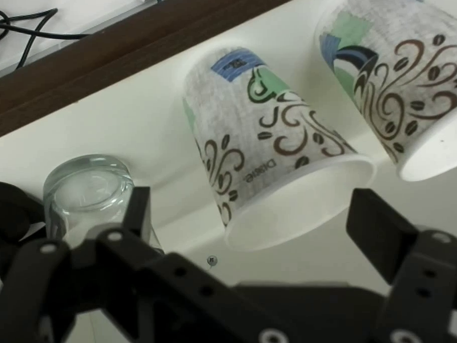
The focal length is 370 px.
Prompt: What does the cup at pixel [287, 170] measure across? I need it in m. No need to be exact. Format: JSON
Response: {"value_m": 0.07}

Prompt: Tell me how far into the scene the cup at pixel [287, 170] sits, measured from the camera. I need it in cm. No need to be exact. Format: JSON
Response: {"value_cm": 17}

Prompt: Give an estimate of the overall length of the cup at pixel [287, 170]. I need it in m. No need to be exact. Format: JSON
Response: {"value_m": 0.12}

